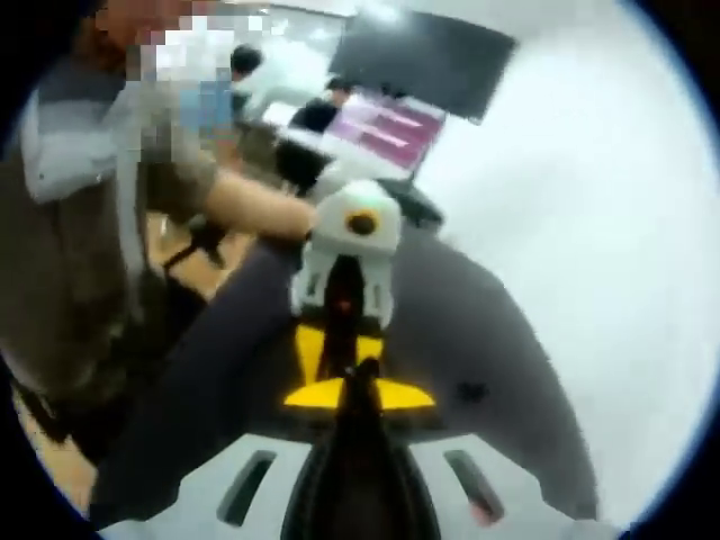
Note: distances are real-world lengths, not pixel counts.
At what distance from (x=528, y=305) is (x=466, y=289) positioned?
0.307m

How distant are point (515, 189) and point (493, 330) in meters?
0.725

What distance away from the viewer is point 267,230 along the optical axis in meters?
0.304

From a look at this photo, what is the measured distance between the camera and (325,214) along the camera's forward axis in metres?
0.198

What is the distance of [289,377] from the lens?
0.539 ft

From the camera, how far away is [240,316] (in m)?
0.187

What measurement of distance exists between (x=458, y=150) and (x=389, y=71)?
3.603 feet

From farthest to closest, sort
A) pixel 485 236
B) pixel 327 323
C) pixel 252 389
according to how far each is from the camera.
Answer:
1. pixel 485 236
2. pixel 327 323
3. pixel 252 389

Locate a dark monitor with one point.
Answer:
[428,52]

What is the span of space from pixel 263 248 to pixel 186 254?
38.9 cm

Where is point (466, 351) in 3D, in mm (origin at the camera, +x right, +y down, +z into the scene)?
(152, 115, 303)

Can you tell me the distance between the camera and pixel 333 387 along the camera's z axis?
101 mm

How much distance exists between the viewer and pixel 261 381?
5.88 inches

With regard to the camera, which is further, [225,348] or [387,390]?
[225,348]

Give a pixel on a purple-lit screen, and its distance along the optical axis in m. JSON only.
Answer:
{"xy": [387, 123], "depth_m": 0.696}

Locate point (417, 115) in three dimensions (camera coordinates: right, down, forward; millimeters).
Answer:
(193, -519, 651)

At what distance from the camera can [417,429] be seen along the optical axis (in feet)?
0.212

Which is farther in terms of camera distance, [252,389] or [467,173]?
[467,173]

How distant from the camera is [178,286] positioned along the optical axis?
14.03 inches
